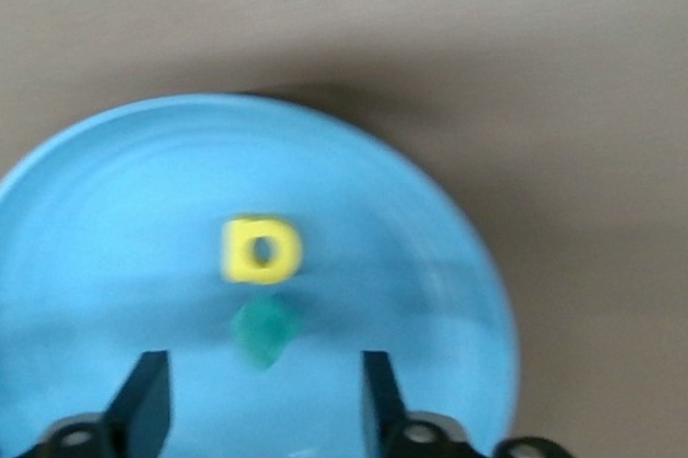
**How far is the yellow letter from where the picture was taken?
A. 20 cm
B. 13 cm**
A

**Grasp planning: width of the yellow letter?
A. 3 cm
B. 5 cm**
A

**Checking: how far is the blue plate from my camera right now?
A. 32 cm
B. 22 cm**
B

